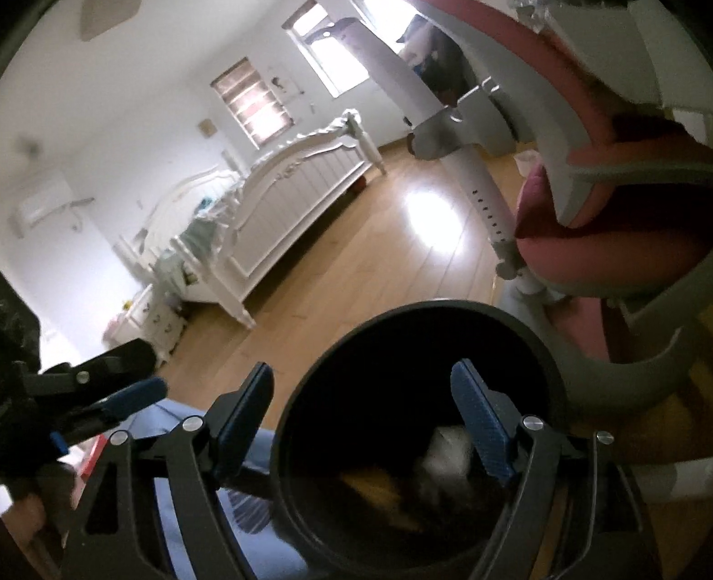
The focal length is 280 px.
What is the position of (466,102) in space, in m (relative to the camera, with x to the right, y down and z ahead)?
(0.143, -0.246, 0.287)

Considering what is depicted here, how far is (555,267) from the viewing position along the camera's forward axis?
32.9 cm

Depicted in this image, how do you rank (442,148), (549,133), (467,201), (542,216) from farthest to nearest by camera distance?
(467,201) → (442,148) → (542,216) → (549,133)

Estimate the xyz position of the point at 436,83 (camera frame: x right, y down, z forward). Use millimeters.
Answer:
(660, -1741, 1829)

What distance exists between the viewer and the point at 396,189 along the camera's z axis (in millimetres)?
2026

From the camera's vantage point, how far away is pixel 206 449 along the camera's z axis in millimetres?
67

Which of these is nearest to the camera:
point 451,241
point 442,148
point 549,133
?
point 549,133

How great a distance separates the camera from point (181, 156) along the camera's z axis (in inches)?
116.82

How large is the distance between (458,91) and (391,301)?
6.800 feet

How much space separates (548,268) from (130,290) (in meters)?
3.606

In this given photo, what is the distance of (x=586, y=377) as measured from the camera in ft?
1.338

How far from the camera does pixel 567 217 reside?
11.03 inches

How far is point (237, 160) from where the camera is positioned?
3573 millimetres

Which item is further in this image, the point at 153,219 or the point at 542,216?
the point at 153,219

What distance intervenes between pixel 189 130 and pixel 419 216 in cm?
358.5

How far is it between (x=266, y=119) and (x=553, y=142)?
14.063 ft

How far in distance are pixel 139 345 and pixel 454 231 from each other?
1304 mm

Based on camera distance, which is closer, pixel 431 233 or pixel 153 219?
pixel 431 233

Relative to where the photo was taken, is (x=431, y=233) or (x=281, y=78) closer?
(x=431, y=233)

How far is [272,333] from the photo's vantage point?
1439 millimetres

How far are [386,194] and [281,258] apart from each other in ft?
3.197

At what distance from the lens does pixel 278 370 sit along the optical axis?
1179mm

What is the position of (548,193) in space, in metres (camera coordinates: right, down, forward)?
(0.291, -0.148, 0.337)
